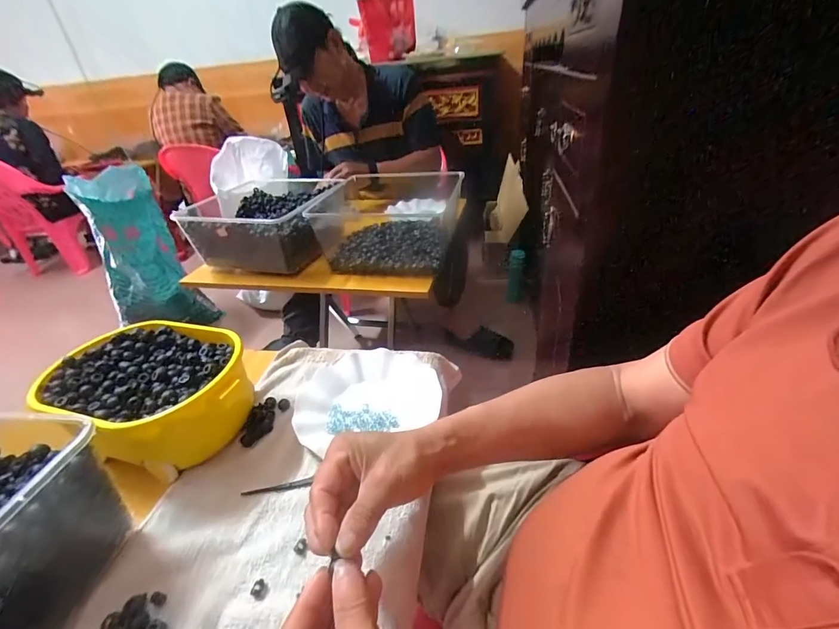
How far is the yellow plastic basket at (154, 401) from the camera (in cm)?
46.6
